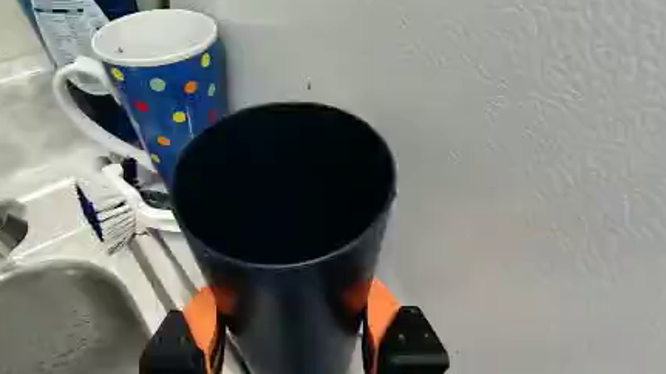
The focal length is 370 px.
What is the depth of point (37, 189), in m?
0.369
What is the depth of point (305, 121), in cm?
12.9
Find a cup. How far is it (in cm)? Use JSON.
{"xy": [170, 57], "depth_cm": 24.3}
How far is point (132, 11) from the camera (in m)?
0.298
